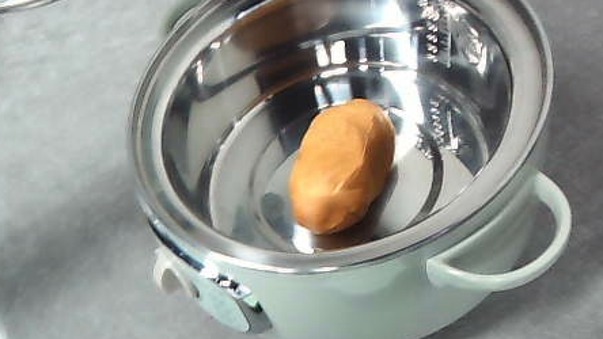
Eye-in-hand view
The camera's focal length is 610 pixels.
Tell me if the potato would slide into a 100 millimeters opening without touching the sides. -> Yes.
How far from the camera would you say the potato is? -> About 366 millimeters.
